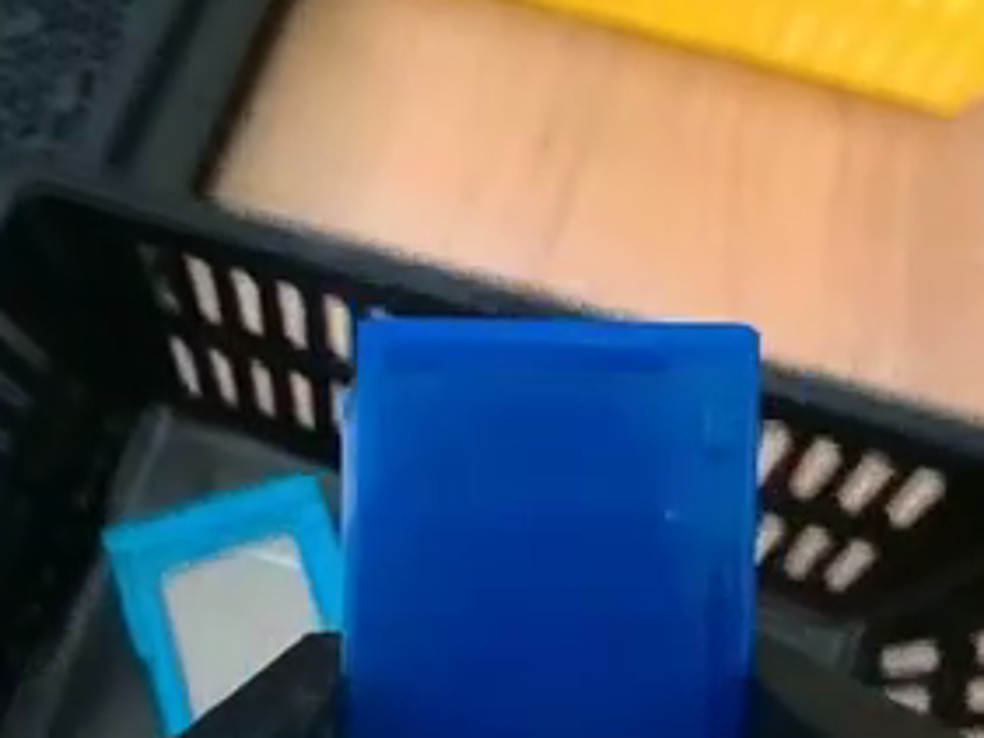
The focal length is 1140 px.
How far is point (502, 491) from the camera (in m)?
0.097
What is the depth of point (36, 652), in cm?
18.1
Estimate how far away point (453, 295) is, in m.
0.146
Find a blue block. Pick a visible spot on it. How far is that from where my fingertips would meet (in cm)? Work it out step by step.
Where the fingertips would meet: pixel (528, 672), depth ~ 11.0 cm
Blue block: pixel (548, 442), depth ~ 9.7 cm
Forward = object depth - fingertip depth = 9.7 - 11.0 = -1.3 cm
Right of the fingertips ~ 0.1 cm
Down from the fingertips ~ -2.2 cm
Total distance = sqrt(forward**2 + right**2 + down**2) = sqrt((-1.3)**2 + 0.1**2 + (-2.2)**2) = 2.6 cm
